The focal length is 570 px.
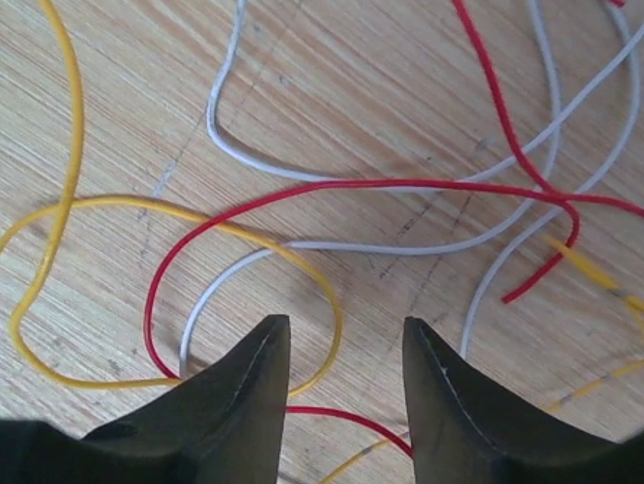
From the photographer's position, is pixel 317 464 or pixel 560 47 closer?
pixel 560 47

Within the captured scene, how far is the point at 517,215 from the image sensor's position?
154 mm

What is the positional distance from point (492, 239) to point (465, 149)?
0.026m

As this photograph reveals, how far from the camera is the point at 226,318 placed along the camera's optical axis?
0.164 meters

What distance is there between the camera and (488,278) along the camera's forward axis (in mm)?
158

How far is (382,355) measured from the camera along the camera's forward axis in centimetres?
16.5

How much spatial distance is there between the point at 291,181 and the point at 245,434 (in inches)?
3.18

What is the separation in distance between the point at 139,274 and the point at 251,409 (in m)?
0.083

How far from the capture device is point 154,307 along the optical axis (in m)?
0.164

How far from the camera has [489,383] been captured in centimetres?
9.6

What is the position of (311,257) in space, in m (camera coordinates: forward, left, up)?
(0.159, 0.003, -0.004)

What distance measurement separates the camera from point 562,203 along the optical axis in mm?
153

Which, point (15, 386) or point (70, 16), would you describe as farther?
point (15, 386)

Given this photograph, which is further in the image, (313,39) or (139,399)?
(139,399)

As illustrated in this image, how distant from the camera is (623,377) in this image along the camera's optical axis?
0.540 ft

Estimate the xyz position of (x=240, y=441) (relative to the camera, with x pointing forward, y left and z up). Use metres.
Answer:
(0.084, 0.012, -0.029)

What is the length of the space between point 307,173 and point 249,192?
16 millimetres

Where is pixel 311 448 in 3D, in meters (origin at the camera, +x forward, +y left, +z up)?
(0.173, 0.003, -0.063)

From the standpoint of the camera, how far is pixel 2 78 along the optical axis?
15.0 cm

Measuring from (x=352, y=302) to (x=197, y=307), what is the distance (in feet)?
0.143

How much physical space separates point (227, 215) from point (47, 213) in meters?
0.049
